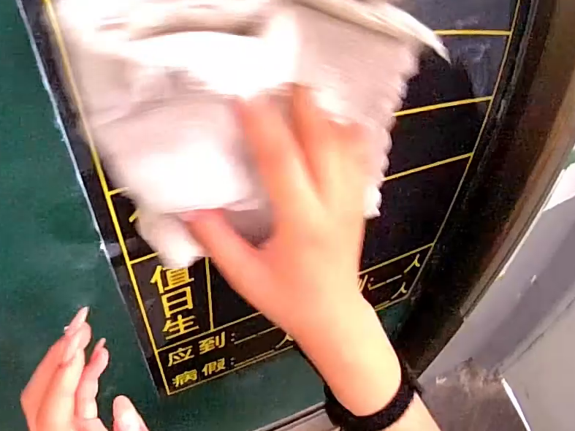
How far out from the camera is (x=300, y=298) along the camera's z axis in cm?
23.1

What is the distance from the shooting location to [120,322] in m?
0.274

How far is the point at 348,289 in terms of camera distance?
24.5 centimetres

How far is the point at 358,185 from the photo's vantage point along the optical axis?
239 millimetres

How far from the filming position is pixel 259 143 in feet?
0.642

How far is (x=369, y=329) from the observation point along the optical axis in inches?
10.61

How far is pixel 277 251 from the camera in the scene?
221 millimetres

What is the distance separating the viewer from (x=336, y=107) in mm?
195
